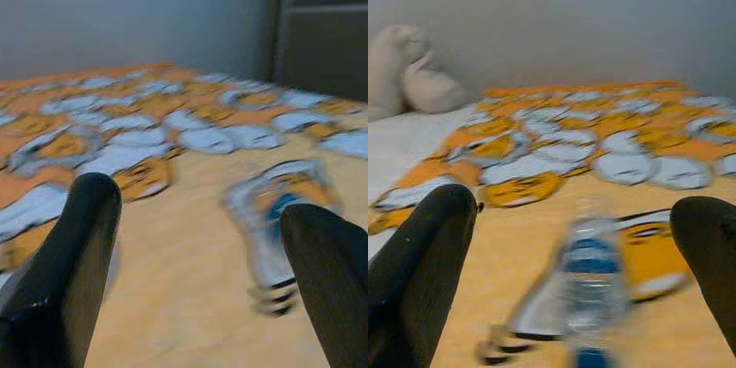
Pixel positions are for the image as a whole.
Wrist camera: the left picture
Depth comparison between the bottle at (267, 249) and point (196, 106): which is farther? point (196, 106)
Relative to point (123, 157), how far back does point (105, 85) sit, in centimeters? 46.6 cm
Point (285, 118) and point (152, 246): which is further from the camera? point (285, 118)
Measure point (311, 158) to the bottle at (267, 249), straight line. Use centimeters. 24.0 cm
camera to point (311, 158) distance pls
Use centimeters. 51.6 cm
